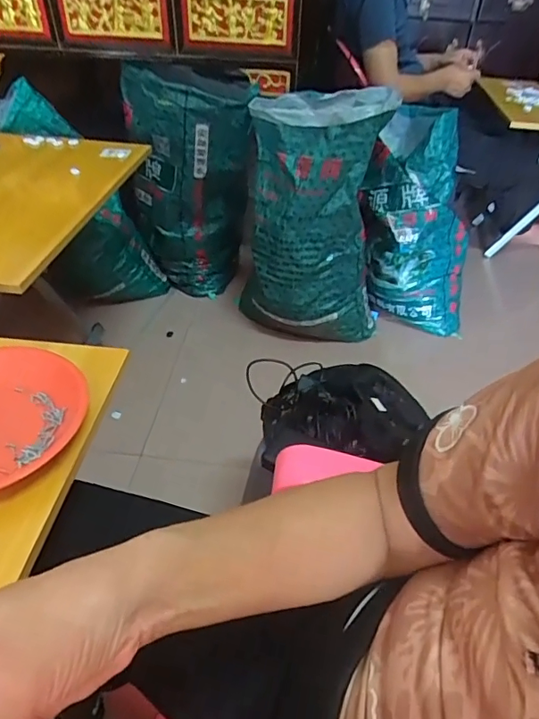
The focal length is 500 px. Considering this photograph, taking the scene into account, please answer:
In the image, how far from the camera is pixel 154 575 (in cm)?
24.3

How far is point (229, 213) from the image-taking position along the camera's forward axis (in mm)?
1439

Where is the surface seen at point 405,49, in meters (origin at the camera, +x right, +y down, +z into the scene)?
(0.336, -0.765, 1.233)

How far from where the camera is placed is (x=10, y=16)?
3.492 ft

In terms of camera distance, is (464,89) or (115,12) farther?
(464,89)

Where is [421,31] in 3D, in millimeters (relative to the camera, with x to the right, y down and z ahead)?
(452, -974, 1484)

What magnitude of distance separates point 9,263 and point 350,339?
910 millimetres

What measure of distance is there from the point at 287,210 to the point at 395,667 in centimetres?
93.8

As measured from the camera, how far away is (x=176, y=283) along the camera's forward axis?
1481 mm

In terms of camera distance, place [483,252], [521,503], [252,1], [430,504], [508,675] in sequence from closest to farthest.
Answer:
[508,675]
[521,503]
[430,504]
[252,1]
[483,252]

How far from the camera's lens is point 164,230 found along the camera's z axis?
1363mm

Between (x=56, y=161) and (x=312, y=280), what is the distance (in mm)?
625

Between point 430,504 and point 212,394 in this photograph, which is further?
point 212,394

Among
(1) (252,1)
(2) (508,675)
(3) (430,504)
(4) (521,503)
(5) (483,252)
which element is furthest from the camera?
(5) (483,252)

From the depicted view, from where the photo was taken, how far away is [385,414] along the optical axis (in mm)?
699

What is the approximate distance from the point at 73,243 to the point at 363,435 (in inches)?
37.82

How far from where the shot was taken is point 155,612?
245 millimetres

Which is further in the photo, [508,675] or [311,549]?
[311,549]

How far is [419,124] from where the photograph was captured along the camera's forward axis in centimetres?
117.7

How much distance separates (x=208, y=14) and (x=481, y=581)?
3.831 ft

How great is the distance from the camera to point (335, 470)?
1.590ft

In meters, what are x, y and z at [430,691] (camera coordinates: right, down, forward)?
(0.088, 0.181, 0.271)

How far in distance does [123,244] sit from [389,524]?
1.20 metres
